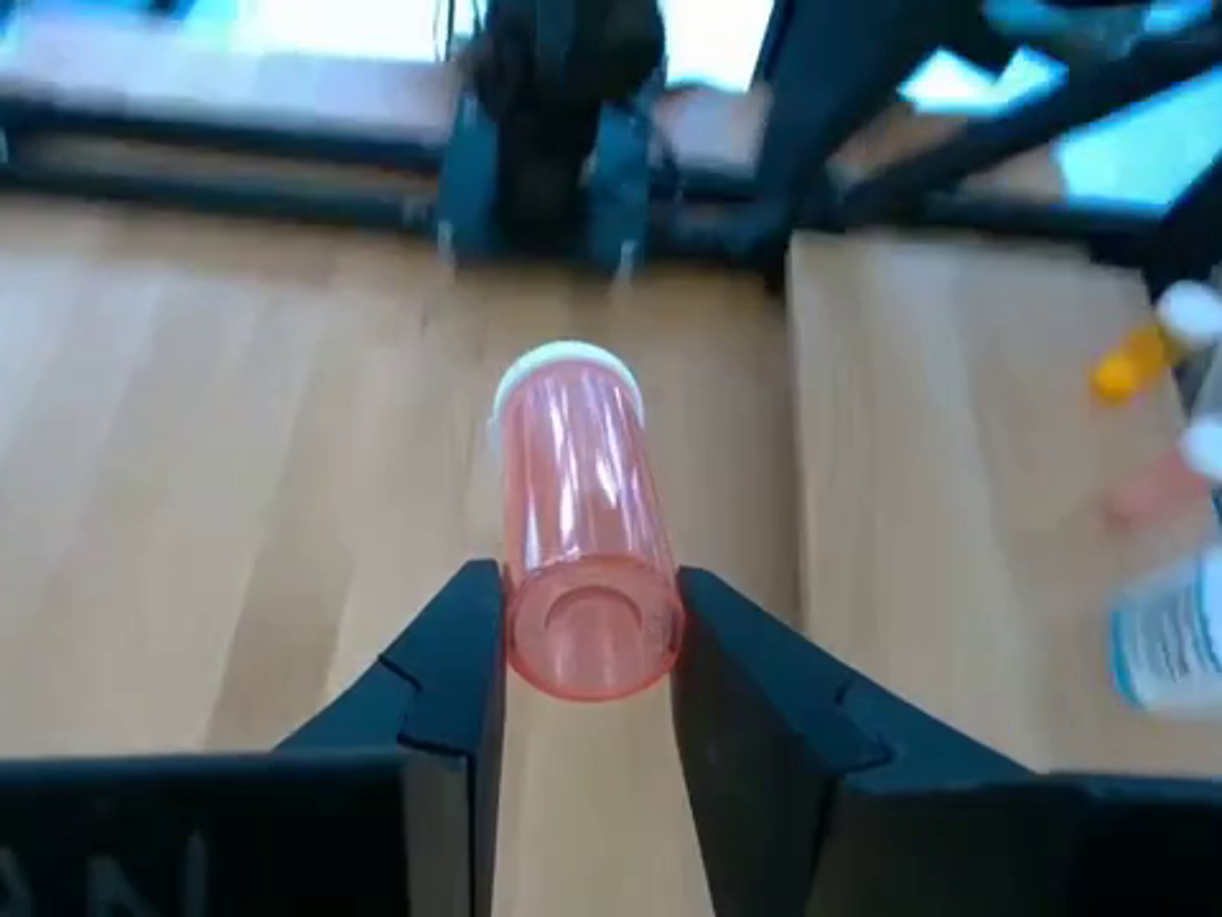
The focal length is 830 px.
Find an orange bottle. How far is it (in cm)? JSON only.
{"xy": [589, 576], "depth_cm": 10.0}
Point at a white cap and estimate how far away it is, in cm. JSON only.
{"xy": [1218, 447], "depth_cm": 33.3}
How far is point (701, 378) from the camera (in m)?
0.462
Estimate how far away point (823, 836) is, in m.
0.064
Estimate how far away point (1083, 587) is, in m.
0.368
